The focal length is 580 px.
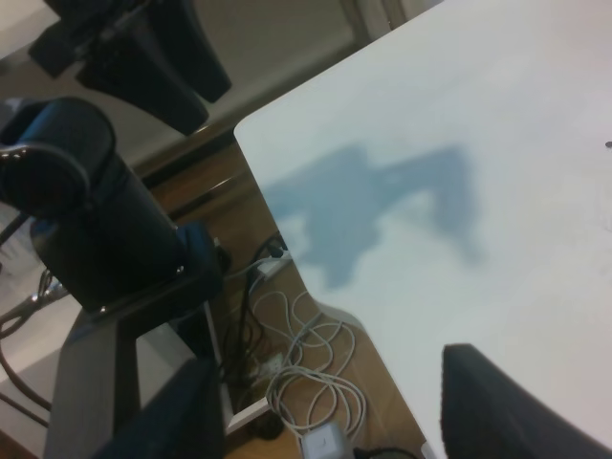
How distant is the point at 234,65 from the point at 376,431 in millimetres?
1437

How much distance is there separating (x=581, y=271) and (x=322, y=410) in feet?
2.885

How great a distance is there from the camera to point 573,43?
1.732 feet

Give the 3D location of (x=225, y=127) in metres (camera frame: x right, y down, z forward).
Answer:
(-0.315, -0.391, 2.218)

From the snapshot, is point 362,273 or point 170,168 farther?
point 170,168

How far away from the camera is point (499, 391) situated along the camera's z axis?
94 mm

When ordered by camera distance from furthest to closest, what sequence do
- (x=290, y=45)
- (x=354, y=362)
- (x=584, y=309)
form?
(x=290, y=45), (x=354, y=362), (x=584, y=309)

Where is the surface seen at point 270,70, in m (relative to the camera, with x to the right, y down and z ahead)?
(-0.138, -0.583, 2.127)

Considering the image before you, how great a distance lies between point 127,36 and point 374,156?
0.856 ft

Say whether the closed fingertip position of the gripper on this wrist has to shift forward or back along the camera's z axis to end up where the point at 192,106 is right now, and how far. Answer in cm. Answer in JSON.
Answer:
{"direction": "forward", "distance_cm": 22.7}

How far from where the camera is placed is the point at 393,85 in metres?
0.604

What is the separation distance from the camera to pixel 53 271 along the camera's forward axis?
1.480 ft

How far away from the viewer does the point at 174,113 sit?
349 millimetres

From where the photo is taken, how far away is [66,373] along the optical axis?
424 millimetres

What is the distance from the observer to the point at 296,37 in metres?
2.080

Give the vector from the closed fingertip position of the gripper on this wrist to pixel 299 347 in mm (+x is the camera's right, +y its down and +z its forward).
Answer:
(-21, 232, 1180)

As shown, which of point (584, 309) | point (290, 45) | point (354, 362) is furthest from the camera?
point (290, 45)

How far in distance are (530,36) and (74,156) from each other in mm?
434

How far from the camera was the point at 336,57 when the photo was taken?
7.100 feet

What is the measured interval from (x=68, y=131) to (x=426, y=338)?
10.17 inches

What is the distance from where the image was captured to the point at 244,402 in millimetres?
1262

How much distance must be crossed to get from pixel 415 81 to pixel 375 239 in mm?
221

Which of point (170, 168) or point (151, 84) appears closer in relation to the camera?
point (151, 84)

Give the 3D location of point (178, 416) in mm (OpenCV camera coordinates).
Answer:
(-20, 29, 92)

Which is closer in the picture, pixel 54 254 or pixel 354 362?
pixel 54 254

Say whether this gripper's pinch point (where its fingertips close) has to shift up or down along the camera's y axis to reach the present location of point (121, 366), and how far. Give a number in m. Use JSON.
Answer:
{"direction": "down", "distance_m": 0.065}

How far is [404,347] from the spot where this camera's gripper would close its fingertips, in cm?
25.6
